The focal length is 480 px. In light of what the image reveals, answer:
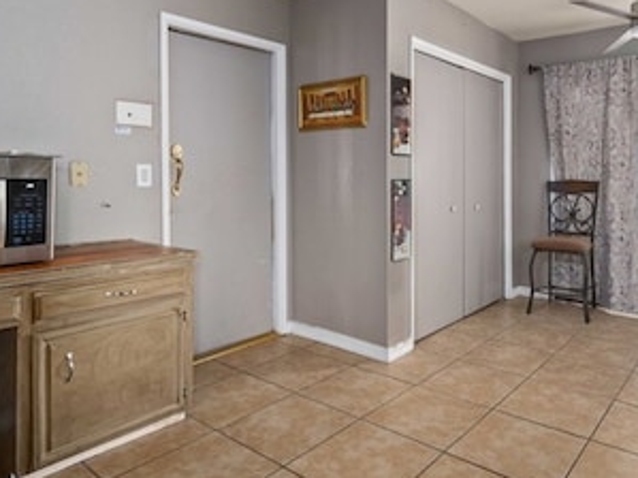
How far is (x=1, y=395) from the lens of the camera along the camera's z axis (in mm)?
2219

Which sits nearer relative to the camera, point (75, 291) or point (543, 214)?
point (75, 291)

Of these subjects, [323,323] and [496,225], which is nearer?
[323,323]

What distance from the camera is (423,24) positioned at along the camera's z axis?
10.3 ft

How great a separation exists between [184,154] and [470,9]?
2393 mm

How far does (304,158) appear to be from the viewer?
349cm

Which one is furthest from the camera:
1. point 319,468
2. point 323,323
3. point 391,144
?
point 323,323

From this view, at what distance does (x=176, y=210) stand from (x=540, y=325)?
277 cm

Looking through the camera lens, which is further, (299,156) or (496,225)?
(496,225)

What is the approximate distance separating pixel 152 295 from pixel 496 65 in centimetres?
333

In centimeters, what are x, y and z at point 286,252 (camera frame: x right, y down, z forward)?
(-18, 7, 365)

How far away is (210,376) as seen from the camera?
308 cm

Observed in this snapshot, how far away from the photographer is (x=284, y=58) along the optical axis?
3.47m

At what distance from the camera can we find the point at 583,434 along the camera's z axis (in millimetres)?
2126

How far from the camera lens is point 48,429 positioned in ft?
7.16

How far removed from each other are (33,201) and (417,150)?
7.20 feet

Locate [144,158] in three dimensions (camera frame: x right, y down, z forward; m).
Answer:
(-0.93, -0.47, 2.89)

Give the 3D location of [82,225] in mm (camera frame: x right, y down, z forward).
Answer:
(-1153, -100, 2721)

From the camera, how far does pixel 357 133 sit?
122 inches

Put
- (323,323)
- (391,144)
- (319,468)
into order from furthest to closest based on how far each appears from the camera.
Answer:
(323,323)
(391,144)
(319,468)

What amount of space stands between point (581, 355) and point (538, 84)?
2551mm

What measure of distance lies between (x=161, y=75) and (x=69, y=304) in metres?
1.41

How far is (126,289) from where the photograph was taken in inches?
89.9
